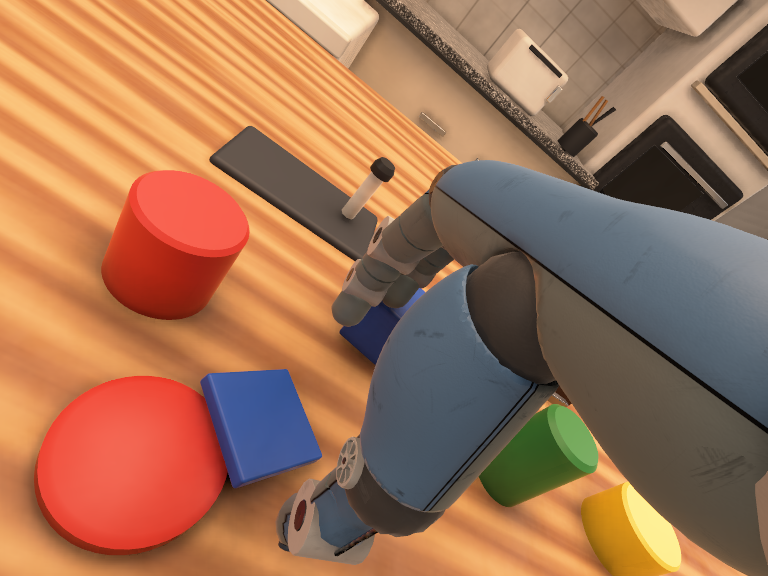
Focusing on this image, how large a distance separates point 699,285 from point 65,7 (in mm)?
565

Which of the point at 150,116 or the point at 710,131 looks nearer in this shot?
the point at 150,116

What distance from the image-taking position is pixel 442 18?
245.3 cm

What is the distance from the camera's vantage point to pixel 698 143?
209.7cm

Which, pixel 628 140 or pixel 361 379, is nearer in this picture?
pixel 361 379

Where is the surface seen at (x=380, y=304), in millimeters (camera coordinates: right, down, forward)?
(-3, 13, 343)

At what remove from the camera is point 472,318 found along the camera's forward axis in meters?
0.12

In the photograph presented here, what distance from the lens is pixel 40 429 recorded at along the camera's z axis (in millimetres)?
207

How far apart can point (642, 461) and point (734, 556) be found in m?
0.02

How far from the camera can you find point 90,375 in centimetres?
23.5

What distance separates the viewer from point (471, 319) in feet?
0.39

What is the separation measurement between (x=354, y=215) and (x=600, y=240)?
390 millimetres

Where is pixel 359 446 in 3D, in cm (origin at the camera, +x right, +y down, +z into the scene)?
(-0.8, 5.3, 14.6)

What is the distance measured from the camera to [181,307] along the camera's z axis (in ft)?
0.91

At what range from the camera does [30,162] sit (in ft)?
0.96

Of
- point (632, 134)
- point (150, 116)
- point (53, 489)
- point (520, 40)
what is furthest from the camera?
point (632, 134)

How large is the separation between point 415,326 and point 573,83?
2.99 m

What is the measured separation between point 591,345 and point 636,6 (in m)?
3.03

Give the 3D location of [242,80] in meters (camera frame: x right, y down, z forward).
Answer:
(-0.177, -0.260, 0.547)

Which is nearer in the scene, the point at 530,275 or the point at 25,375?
the point at 530,275

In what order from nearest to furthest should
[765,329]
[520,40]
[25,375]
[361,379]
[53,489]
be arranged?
[765,329], [53,489], [25,375], [361,379], [520,40]

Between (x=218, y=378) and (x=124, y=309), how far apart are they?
0.08 m

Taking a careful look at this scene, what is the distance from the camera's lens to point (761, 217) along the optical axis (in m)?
2.16
